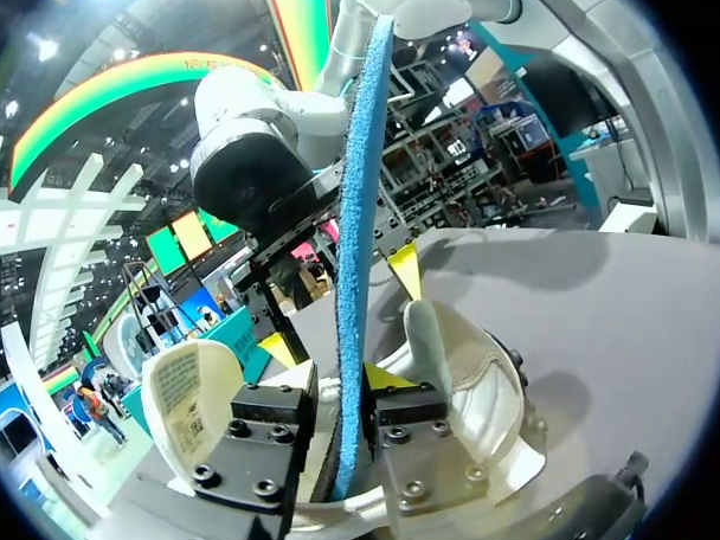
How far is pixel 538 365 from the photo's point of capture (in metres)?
0.15

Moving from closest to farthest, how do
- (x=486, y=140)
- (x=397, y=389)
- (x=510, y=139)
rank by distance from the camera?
(x=397, y=389), (x=486, y=140), (x=510, y=139)

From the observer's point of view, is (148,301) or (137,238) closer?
(148,301)

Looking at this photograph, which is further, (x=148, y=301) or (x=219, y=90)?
(x=148, y=301)

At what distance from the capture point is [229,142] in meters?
0.11

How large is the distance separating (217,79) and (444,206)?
2331 millimetres

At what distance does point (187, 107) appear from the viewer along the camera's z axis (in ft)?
10.90

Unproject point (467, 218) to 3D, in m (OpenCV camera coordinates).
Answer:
(1.122, -0.537, 2.418)

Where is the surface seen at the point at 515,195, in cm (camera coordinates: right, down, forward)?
(176.3, -83.2, 234.9)

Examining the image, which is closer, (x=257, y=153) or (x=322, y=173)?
(x=257, y=153)

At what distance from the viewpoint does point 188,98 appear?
3149 millimetres

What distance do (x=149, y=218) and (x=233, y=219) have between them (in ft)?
25.80

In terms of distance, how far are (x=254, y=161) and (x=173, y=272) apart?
8078 millimetres

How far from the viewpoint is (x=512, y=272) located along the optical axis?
0.30m

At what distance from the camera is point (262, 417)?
6.6 centimetres

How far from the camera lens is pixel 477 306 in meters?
0.29

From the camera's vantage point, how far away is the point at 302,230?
18.0cm

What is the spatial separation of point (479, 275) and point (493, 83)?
713.9cm

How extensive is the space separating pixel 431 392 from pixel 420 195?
2.43 m

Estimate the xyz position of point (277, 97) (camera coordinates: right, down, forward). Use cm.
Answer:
(-9.9, -21.3, 24.3)

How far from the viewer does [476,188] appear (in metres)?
2.36

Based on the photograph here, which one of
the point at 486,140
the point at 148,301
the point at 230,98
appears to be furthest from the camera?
the point at 486,140

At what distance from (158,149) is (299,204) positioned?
6262 mm
